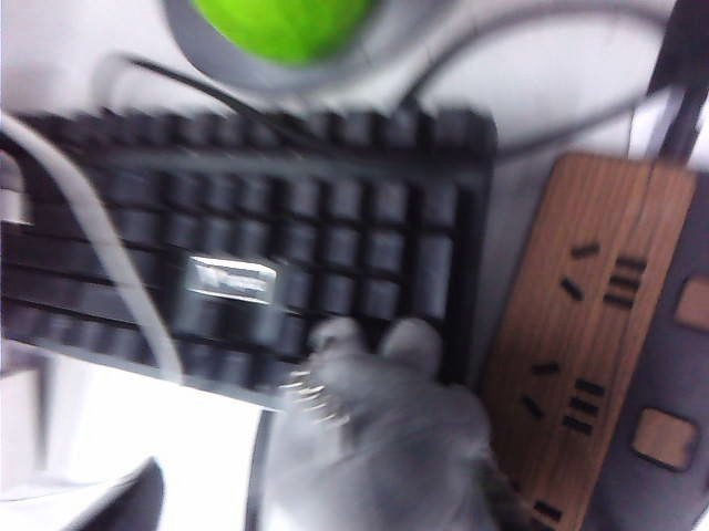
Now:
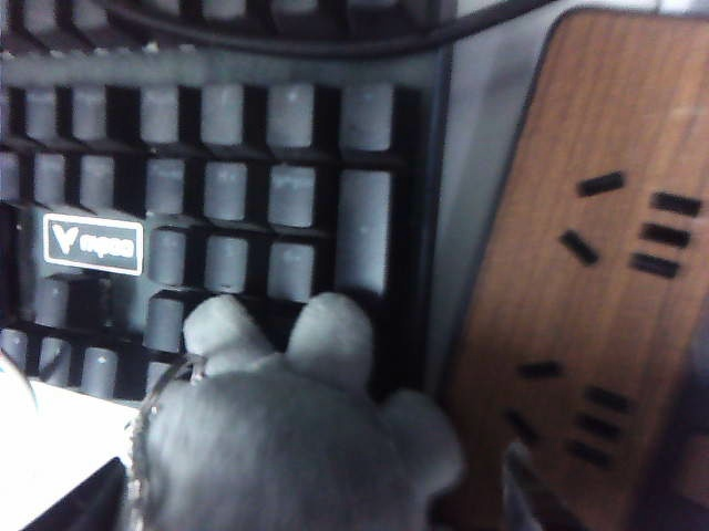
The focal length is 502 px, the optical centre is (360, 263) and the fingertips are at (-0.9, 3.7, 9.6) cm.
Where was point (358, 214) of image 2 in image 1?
[430, 264]
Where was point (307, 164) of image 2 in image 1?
[399, 232]
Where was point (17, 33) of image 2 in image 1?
[207, 142]
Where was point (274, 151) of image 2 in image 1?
[378, 223]
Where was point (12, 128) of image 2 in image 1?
[194, 200]
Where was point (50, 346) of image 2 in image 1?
[197, 350]
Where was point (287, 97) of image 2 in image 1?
[391, 192]
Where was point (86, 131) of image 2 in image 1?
[251, 205]
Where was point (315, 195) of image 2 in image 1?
[403, 251]
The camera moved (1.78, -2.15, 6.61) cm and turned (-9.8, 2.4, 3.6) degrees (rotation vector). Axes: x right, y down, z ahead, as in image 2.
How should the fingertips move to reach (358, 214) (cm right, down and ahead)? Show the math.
Same point in image 1: (430, 264)
Lens distortion: small
Corrected for the turn = (430, 264) rotated by (9.8, -2.4, -3.6) degrees = (407, 174)
Parallax in x = 407 - 358 = 49 px
Pixels from centre = 407 - 360 = 47 px
Depth = (focal length * move right - pixels from centre * move ahead) / parallax = (502 * 1.78 - 47 * 6.61) / 49 = (893.56 - 310.67) / 49 = 582.89 / 49 = 11.9 cm
Right of the camera = (x - centre x) * depth / focal length = (358 - 360) * 11.9 / 502 = 0.0 cm
Down from the camera = (y - centre y) * depth / focal length = (214 - 263) * 11.9 / 502 = -1.2 cm
From the fingertips = (right, down, depth) - fingertips = (0.0, -1.2, 11.9) - (-0.9, 3.7, 9.6) = (0.9, -4.9, 2.3) cm
Between the fingers? no
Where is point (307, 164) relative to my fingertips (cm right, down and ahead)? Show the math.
Same point in image 1: (399, 232)
Lens distortion: small
Corrected for the turn = (399, 232) rotated by (9.8, -2.4, -3.6) degrees = (374, 142)
Parallax in x = 374 - 307 = 67 px
Pixels from centre = 374 - 360 = 14 px
Depth = (focal length * move right - pixels from centre * move ahead) / parallax = (502 * 1.78 - 14 * 6.61) / 67 = (893.56 - 92.54) / 67 = 801.02 / 67 = 12.0 cm
Right of the camera = (x - centre x) * depth / focal length = (307 - 360) * 12.0 / 502 = -1.3 cm
Down from the camera = (y - centre y) * depth / focal length = (164 - 263) * 12.0 / 502 = -2.4 cm
From the fingertips = (right, down, depth) - fingertips = (-1.3, -2.4, 12.0) - (-0.9, 3.7, 9.6) = (-0.4, -6.1, 2.4) cm
Between the fingers? no
